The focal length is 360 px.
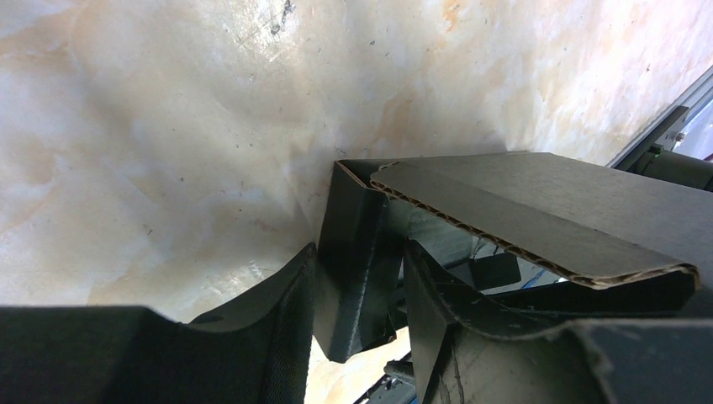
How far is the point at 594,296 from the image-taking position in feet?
0.448

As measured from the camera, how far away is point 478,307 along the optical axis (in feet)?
0.277

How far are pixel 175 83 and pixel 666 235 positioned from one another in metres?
0.150

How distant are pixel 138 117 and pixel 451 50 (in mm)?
119

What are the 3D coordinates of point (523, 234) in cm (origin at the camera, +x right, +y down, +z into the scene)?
(4.4, 0.9, 9.9)

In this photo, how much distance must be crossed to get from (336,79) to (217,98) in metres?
0.041

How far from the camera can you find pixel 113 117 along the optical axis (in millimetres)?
89

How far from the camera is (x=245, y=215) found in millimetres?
125

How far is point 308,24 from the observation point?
10.9cm

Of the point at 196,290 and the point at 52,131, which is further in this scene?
the point at 196,290

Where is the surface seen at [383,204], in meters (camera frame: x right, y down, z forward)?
(0.007, 0.001, 0.126)

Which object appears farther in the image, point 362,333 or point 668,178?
point 668,178

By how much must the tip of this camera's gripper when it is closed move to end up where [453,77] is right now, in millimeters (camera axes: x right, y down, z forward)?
(40, -74, 10)

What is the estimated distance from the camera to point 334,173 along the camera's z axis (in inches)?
5.42

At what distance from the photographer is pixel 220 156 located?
0.110 m

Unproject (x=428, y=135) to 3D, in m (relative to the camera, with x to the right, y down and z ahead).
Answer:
(0.030, -0.030, 0.166)

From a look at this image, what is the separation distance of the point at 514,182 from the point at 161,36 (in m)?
0.127

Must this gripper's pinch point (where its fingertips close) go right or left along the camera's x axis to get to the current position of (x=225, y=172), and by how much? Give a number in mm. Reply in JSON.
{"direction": "left", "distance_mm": 43}

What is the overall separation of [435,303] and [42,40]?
0.338 ft

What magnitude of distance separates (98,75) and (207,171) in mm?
36

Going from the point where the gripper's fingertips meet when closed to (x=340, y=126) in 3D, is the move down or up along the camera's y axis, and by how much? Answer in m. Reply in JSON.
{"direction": "up", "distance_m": 0.047}

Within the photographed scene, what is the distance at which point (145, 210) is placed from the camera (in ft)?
0.339

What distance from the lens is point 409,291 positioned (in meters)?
0.121

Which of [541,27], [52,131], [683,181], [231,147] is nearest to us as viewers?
[52,131]

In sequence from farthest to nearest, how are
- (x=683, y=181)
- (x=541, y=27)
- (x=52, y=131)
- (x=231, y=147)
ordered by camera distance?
1. (x=683, y=181)
2. (x=541, y=27)
3. (x=231, y=147)
4. (x=52, y=131)

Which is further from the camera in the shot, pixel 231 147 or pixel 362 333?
pixel 362 333

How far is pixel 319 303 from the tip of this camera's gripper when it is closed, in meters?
0.029
